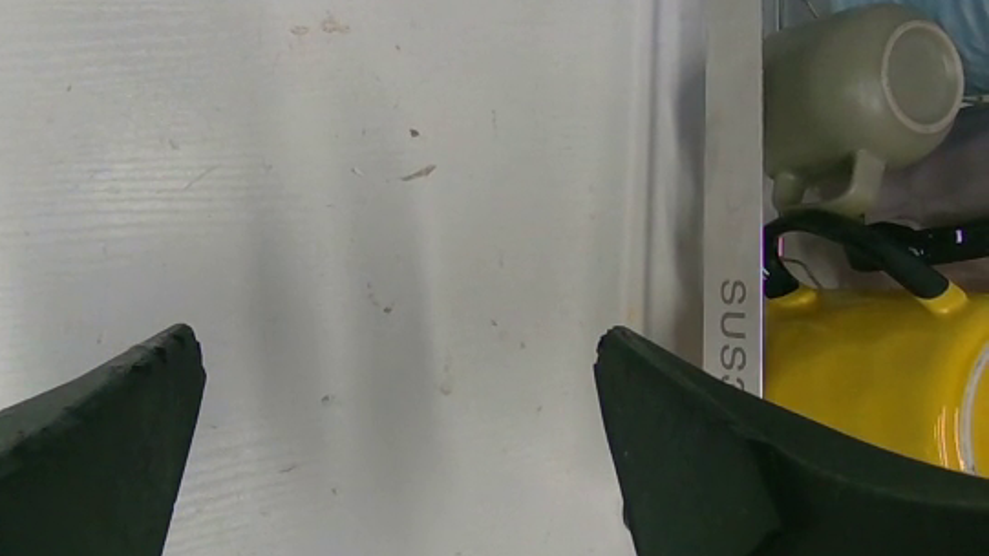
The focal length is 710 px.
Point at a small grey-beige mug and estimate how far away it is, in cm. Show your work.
Location: (865, 83)
Edge pixels: (863, 6), (863, 213)
Span in the image = 213 - 6 = 207 px
True span ≈ 7.3 cm
Distance from the camera = focal length · true span / span in the image = 710 · 7.3 / 207 = 25.0 cm
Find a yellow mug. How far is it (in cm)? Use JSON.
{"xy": [885, 366], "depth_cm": 21.9}
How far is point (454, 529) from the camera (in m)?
0.296
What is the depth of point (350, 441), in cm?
28.2
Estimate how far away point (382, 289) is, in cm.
28.6
